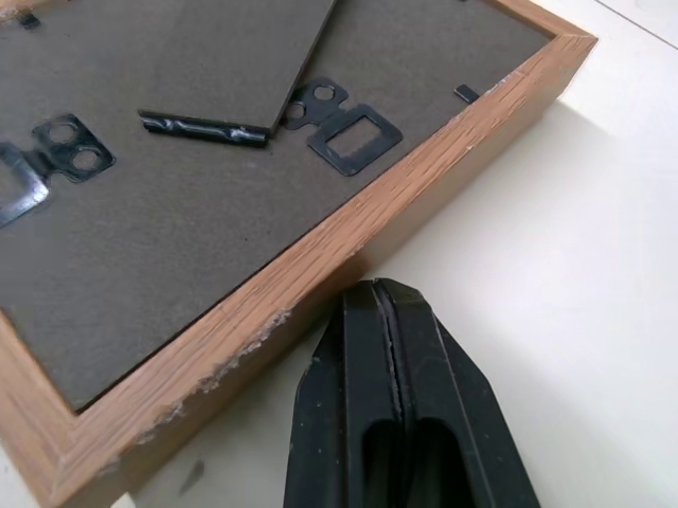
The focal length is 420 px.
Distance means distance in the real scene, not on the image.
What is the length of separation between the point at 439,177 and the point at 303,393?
54mm

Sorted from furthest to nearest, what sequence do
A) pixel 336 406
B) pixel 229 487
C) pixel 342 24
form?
pixel 342 24 → pixel 229 487 → pixel 336 406

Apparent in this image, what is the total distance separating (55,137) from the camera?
0.320 ft

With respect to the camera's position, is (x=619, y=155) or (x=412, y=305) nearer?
(x=412, y=305)

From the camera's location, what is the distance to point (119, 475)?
6.6 centimetres

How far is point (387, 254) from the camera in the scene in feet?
0.34

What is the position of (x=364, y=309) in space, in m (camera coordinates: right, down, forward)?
(0.006, 0.010, 0.077)

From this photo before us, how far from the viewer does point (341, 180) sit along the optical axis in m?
0.09

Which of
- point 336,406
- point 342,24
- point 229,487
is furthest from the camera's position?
point 342,24

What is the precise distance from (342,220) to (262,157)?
2.6 cm

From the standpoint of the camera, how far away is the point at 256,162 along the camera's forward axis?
0.308 feet

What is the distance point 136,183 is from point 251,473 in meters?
0.07

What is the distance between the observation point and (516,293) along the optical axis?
105 millimetres

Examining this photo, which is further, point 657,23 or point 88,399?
point 657,23

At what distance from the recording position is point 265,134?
0.317 ft

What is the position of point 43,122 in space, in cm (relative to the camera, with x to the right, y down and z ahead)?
(-7.0, -3.2, 10.0)

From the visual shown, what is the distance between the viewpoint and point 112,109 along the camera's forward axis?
10.1 cm

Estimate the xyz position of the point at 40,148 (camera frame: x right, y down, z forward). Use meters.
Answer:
(-0.067, -0.024, 0.095)

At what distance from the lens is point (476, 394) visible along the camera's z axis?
0.06 meters

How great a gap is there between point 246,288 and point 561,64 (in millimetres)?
102

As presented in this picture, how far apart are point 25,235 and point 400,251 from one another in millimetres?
84

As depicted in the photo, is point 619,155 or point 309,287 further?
point 619,155

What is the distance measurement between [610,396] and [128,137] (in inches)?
4.95
